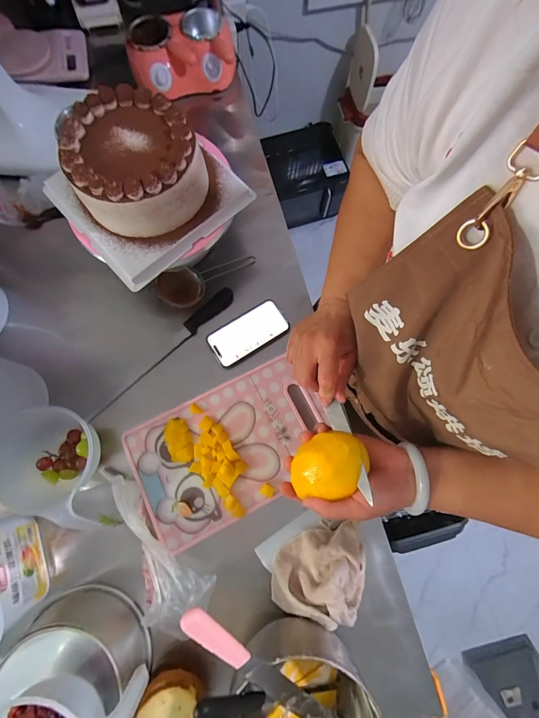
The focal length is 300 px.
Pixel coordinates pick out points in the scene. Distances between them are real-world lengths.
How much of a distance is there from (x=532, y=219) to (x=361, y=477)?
0.26m

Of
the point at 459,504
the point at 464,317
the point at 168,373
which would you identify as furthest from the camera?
the point at 168,373

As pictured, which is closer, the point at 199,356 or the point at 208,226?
the point at 208,226

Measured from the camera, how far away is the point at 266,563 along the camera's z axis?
1.632ft

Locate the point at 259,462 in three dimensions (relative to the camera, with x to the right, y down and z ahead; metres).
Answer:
(-0.018, 0.184, 0.530)

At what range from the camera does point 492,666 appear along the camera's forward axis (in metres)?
1.04

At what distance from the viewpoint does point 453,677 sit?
995 mm

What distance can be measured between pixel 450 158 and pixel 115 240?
1.550ft

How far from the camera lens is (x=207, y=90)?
69.8 cm

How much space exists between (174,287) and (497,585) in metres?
1.58

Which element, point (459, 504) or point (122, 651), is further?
point (122, 651)

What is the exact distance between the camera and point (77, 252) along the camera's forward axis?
764 millimetres

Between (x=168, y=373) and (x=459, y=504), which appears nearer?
(x=459, y=504)

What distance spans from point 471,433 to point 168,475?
0.46 meters

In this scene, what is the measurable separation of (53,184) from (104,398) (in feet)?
1.56

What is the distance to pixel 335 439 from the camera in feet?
1.05

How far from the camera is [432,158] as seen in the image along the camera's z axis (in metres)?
0.23

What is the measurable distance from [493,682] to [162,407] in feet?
4.76

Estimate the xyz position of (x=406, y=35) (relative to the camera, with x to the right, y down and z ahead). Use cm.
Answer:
(48.7, -115.0, 106.7)

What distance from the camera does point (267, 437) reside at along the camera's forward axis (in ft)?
1.78

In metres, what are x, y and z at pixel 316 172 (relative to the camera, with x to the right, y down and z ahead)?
(0.226, -0.906, 1.456)

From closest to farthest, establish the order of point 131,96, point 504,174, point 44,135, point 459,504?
point 504,174
point 459,504
point 131,96
point 44,135

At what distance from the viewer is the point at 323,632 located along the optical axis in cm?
43.6
